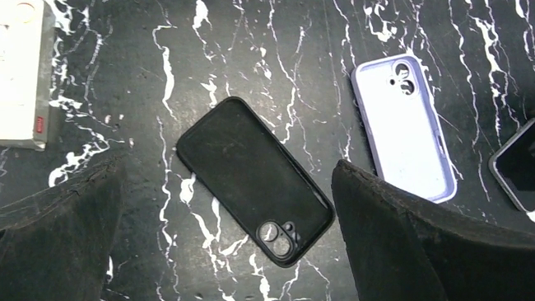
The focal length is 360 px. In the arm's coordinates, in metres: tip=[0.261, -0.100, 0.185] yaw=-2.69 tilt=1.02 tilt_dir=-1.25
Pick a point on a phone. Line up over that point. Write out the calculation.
Phone: at (231, 151)
Spot straight below the gripper: (190, 168)
Offset right in the image ~ 0.036 m
Offset up in the image ~ 0.016 m
Image right, in the arm's axes = (cos(yaw), sin(yaw)) = (cos(-2.69), sin(-2.69)) = (-0.900, -0.436)
Image up, in the arm's axes = (-sin(yaw), cos(yaw)) = (0.436, -0.900)
Move = offset right * image right + offset up * image up = 0.036 * (-0.900, -0.436) + 0.016 * (0.436, -0.900) = (-0.025, -0.030) m
Target = tip + move = (0.261, -0.100) + (-0.025, -0.030) = (0.236, -0.130) m
Length of the move = sqrt((-0.025)**2 + (-0.030)**2) = 0.039 m
Lined up before the move (within 0.02 m)? 0.039 >= 0.02, so no
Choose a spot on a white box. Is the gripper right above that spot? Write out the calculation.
White box: at (3, 71)
Spot straight below the gripper: (190, 168)
Offset right in the image ~ -0.144 m
Offset up in the image ~ 0.071 m
Image right, in the arm's axes = (cos(yaw), sin(yaw)) = (cos(-2.69), sin(-2.69)) = (-0.900, -0.436)
Image up, in the arm's axes = (-sin(yaw), cos(yaw)) = (0.436, -0.900)
Move = offset right * image right + offset up * image up = -0.144 * (-0.900, -0.436) + 0.071 * (0.436, -0.900) = (0.161, -0.001) m
Target = tip + move = (0.261, -0.100) + (0.161, -0.001) = (0.422, -0.101) m
Length of the move = sqrt(0.161**2 + (-0.001)**2) = 0.161 m
Lined up (within 0.02 m)? 0.161 >= 0.02, so no
